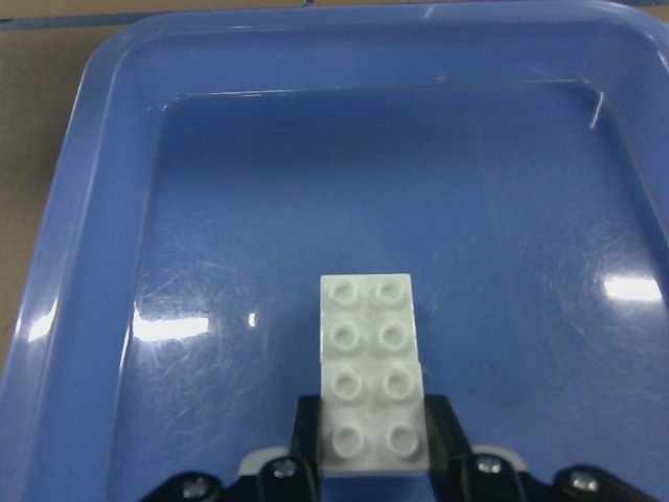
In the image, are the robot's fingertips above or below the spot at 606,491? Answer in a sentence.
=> In the image, the robot's fingertips are above the spot at 606,491.
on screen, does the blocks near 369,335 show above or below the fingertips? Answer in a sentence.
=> In the photo, the blocks near 369,335 is above the fingertips.
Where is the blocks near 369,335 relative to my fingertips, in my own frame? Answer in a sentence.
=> Go 0.001 m left, 0.029 m up and 0.005 m forward.
